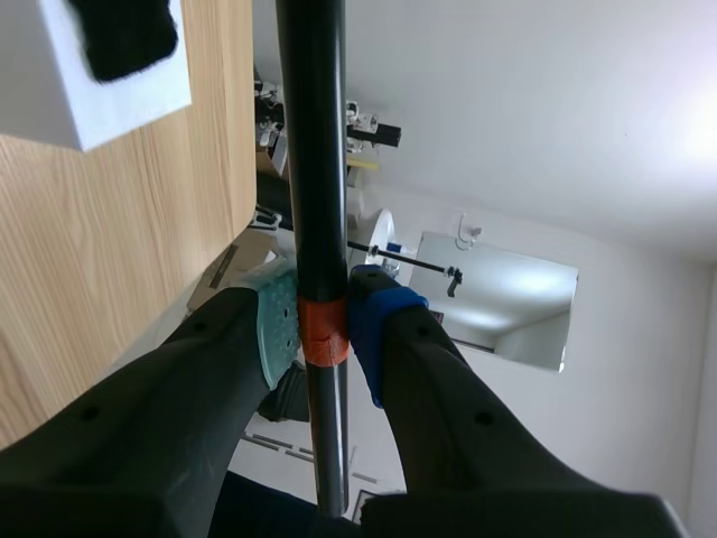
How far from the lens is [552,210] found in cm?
235.4

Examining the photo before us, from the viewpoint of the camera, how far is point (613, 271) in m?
2.444

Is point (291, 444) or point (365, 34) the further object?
point (291, 444)

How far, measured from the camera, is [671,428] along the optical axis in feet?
7.367

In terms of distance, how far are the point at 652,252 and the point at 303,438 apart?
218.5cm

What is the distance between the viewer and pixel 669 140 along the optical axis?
5.261ft

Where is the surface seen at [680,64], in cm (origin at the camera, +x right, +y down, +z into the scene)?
(94.8, -60.8, 130.0)

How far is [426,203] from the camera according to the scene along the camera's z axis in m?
2.646

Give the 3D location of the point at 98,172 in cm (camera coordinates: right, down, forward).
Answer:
(-22.2, -7.8, 36.0)

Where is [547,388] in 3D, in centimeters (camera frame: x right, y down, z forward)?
(99.2, 66.6, 238.0)

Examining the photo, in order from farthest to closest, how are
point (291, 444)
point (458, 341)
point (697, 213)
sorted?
point (458, 341) → point (291, 444) → point (697, 213)

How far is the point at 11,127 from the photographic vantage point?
0.802 feet

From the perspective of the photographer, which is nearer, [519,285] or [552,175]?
[552,175]

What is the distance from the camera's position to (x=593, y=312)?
2.419m

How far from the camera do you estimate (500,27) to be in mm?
1375

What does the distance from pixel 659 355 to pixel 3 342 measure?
2.758m

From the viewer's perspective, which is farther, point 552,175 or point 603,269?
point 603,269

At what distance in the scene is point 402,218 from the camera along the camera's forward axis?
2.660 meters

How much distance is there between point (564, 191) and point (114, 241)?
2.148 m

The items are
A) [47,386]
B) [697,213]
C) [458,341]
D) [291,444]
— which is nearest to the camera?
[47,386]

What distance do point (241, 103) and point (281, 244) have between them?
1851 mm

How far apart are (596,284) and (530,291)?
363 millimetres

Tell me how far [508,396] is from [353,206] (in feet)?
4.497
